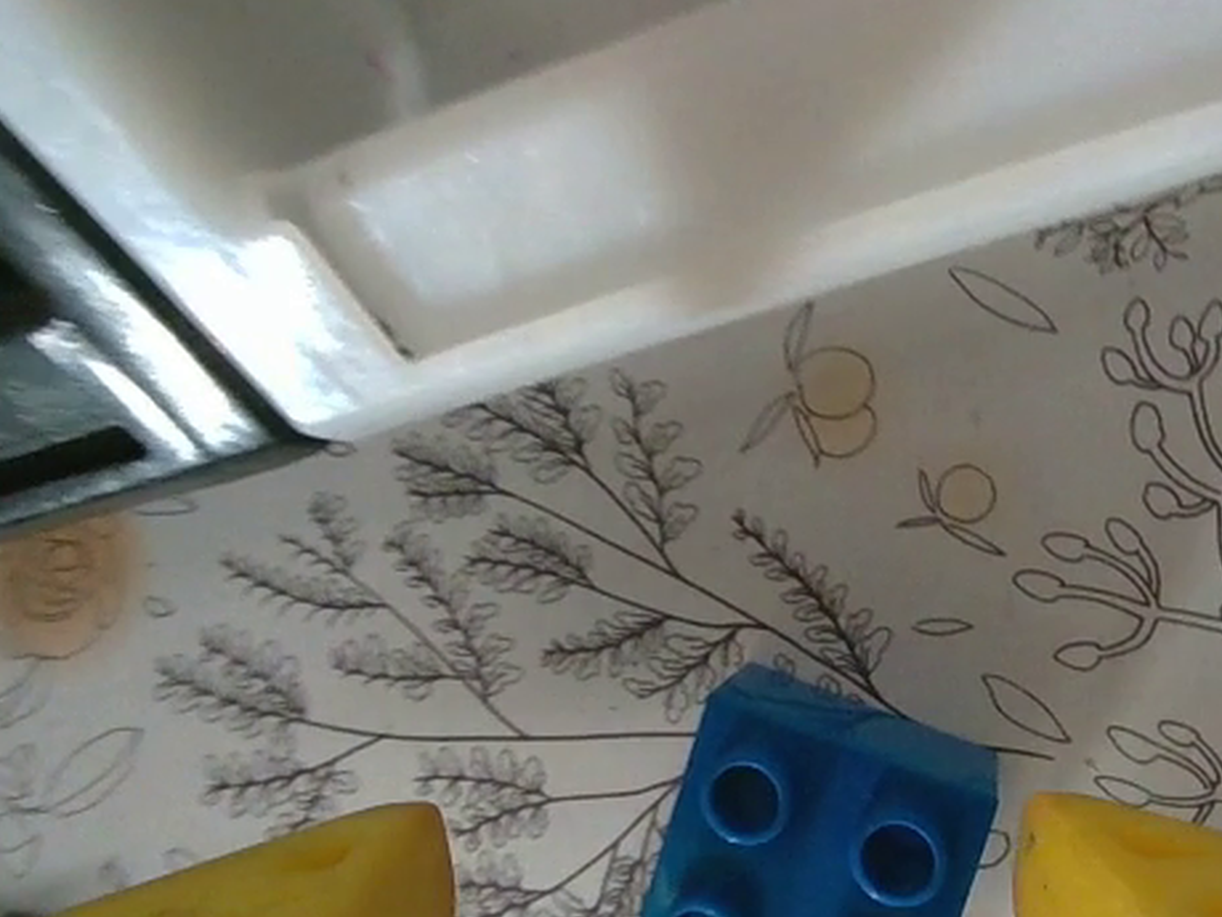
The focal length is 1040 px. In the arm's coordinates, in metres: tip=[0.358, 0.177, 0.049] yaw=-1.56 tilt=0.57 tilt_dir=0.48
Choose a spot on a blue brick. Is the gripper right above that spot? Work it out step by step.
Blue brick: pixel (795, 889)
Going straight down, the gripper lands at: (766, 818)
Offset right in the image: about 0.003 m
Offset up in the image: about -0.008 m
Image right, in the arm's axes = (cos(yaw), sin(yaw)) = (cos(-1.56), sin(-1.56)) = (0.011, -1.000)
Image up, in the arm's axes = (-sin(yaw), cos(yaw)) = (1.000, 0.011)
Move = offset right * image right + offset up * image up = 0.003 * (0.011, -1.000) + (-0.008) * (1.000, 0.011) = (-0.008, -0.003) m
Target = tip + move = (0.358, 0.177) + (-0.008, -0.003) = (0.350, 0.174) m
Distance to move = sqrt((-0.008)^2 + (-0.003)^2) = 0.009 m
Lined up (within 0.02 m)? 0.009 < 0.02, so yes
